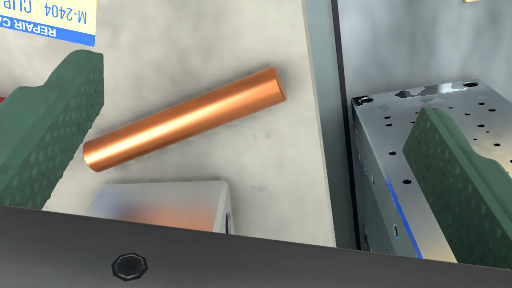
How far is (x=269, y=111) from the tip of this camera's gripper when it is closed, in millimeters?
217

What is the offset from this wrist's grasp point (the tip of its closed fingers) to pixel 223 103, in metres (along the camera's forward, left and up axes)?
(0.184, 0.028, 0.018)

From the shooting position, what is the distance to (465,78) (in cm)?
90.1

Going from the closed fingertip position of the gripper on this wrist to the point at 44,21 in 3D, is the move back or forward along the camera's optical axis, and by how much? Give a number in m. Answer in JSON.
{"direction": "forward", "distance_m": 0.190}

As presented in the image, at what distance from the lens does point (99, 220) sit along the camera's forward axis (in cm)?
6.4

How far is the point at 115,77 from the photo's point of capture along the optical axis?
0.361 meters

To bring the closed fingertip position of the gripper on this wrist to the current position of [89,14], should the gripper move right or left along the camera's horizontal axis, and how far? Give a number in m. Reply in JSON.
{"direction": "left", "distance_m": 0.135}

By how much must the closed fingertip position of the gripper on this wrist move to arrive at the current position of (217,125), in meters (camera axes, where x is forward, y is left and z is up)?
(0.196, 0.034, 0.001)

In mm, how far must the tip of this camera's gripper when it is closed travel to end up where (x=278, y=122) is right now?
221

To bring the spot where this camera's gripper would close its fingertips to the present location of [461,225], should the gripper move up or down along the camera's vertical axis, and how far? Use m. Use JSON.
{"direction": "down", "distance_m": 0.037}

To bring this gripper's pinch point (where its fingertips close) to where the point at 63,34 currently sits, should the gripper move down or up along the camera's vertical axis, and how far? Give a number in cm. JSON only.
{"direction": "up", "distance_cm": 7.5}

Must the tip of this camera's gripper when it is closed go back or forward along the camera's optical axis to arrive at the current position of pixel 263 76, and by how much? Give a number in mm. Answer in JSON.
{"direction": "forward", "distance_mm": 179}

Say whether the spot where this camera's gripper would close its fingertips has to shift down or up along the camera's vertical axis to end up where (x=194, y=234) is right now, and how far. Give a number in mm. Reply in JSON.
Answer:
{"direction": "down", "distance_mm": 28}

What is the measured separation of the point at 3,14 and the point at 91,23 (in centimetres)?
7.1

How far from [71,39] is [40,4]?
3.4 cm

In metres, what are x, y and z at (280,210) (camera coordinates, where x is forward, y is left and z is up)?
(0.414, -0.024, -0.065)

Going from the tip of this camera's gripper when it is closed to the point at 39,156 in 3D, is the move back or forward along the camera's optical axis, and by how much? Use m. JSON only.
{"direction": "back", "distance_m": 0.052}

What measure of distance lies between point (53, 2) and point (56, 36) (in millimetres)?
27

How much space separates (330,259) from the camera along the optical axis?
6.6 centimetres

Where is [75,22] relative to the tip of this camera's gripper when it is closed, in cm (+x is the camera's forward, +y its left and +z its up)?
(18.9, 14.7, 8.3)
